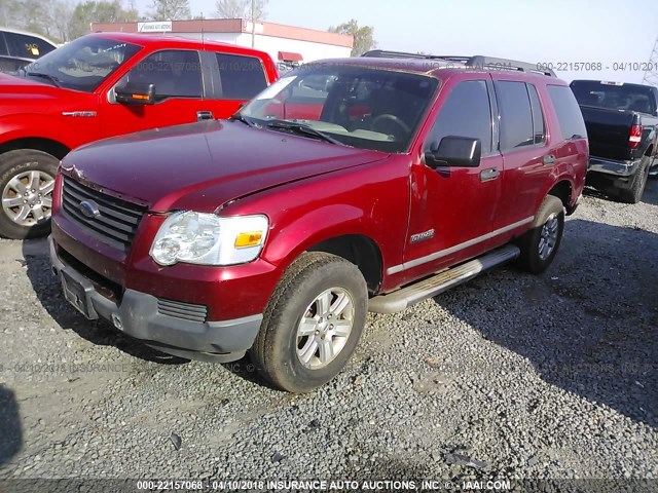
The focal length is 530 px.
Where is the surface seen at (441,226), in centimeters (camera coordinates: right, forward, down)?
(78, 362, -14)

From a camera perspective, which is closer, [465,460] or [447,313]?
[465,460]

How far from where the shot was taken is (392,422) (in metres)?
2.87

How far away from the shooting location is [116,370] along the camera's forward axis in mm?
3090

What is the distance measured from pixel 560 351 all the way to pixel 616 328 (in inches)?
32.9

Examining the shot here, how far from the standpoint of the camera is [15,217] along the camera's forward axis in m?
4.54

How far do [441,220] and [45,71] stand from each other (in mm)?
4228

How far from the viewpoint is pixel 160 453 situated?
98.6 inches

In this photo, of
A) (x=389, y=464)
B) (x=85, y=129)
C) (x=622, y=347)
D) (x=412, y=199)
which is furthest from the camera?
(x=85, y=129)

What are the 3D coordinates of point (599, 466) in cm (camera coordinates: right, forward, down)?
(139, 269, 113)

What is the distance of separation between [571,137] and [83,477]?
196 inches

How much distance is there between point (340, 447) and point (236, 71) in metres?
4.66

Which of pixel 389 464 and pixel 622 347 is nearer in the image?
pixel 389 464

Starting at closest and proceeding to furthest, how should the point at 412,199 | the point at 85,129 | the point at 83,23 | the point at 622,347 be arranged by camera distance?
the point at 412,199
the point at 622,347
the point at 85,129
the point at 83,23

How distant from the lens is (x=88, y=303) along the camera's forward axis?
272cm

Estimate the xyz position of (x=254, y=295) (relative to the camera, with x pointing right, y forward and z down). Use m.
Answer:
(-0.36, 2.53, 0.23)

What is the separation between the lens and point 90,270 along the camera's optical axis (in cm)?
285

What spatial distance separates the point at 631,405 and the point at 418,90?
95.2 inches

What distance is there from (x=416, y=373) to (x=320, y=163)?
148 centimetres

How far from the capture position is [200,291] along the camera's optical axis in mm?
2420

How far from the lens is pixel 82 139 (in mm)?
4828

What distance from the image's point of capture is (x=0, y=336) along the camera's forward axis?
328 centimetres

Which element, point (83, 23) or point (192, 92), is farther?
point (83, 23)
